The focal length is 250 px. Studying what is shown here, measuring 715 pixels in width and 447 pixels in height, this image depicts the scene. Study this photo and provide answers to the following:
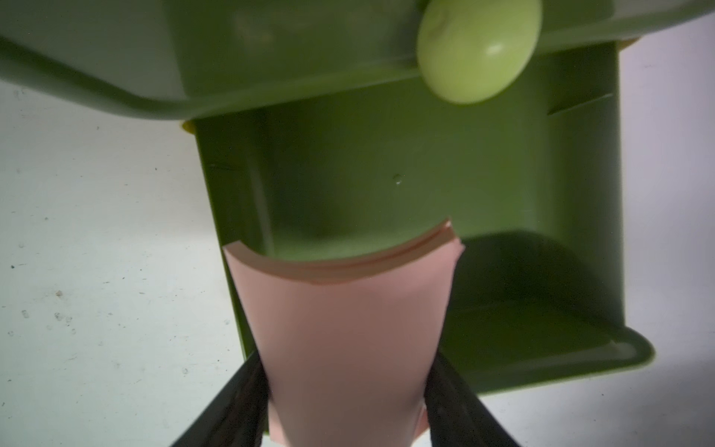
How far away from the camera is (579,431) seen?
192mm

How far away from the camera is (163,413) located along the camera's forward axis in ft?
0.598

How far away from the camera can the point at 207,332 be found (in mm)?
177

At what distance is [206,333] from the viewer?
0.581ft

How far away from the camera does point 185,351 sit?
178 mm

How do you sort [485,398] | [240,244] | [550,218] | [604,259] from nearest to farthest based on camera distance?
[240,244] → [604,259] → [550,218] → [485,398]

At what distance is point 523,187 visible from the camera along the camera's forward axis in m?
0.166

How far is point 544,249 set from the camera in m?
0.168

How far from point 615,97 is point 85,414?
0.376m

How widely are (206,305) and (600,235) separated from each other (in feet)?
0.805

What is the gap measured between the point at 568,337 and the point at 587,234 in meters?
0.055

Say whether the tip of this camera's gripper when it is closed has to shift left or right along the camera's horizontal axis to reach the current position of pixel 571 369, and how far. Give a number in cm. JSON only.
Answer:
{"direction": "right", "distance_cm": 10.1}

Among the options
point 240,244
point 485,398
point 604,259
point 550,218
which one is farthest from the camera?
point 485,398

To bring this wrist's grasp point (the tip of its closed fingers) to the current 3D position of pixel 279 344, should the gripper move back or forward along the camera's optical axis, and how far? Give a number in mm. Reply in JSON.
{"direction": "back", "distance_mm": 17}

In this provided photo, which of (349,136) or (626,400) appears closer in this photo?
(349,136)

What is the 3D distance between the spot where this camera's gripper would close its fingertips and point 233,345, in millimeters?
124

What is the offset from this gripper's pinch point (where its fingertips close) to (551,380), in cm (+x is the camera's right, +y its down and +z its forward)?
(8.9, 1.7, 1.8)

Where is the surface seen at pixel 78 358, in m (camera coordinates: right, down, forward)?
(-0.195, 0.091, 0.177)

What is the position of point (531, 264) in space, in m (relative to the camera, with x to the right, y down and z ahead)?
(0.122, 0.028, 0.173)

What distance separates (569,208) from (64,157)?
0.322 metres

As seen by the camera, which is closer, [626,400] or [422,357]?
[422,357]

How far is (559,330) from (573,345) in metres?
0.012

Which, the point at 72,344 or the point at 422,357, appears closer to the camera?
the point at 422,357

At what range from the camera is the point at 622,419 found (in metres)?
0.192

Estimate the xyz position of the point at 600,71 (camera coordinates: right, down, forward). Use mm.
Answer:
(123, -70, 124)

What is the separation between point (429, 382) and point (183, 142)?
0.189m

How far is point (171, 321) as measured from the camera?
0.576ft
